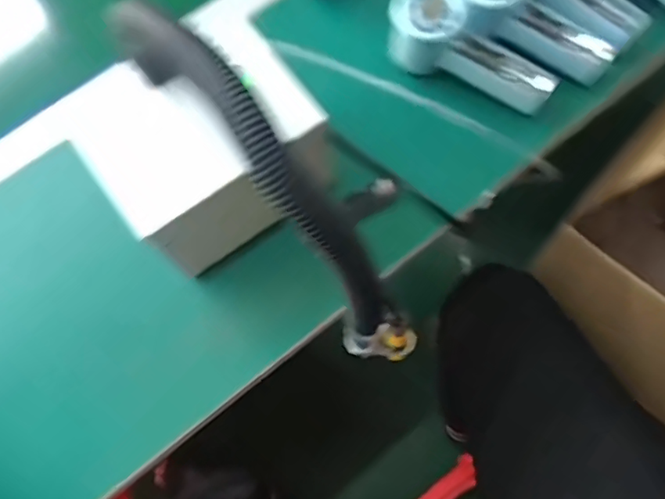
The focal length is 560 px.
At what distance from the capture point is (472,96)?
21.41 inches

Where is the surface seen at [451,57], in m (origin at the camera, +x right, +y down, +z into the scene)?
(0.108, -0.173, 0.510)

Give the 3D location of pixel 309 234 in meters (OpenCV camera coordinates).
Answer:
(-0.013, -0.009, 0.323)

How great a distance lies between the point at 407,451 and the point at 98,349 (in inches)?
36.71

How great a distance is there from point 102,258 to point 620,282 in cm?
58.0

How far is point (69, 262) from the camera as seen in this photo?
593mm

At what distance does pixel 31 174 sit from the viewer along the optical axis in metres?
0.576

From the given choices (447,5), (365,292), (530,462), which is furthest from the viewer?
(530,462)

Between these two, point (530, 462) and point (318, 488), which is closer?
point (530, 462)

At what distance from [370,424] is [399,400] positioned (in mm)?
93

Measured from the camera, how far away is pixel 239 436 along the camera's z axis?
1.303m

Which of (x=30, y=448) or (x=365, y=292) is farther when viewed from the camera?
(x=30, y=448)

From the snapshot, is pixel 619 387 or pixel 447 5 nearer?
pixel 447 5

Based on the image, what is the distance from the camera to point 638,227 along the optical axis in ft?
3.358

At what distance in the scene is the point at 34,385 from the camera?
0.562 m

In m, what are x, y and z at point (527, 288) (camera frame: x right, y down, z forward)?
(0.256, 0.051, 0.720)

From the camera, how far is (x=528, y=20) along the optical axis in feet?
1.688

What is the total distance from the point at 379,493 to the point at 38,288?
1.015 metres

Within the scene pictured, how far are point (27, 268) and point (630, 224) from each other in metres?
0.979

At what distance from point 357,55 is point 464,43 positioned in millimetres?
165

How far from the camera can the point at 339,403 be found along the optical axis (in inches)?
52.37

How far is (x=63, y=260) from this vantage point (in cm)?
59.1

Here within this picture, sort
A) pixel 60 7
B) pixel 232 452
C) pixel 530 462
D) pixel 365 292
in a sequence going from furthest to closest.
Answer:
1. pixel 232 452
2. pixel 60 7
3. pixel 530 462
4. pixel 365 292
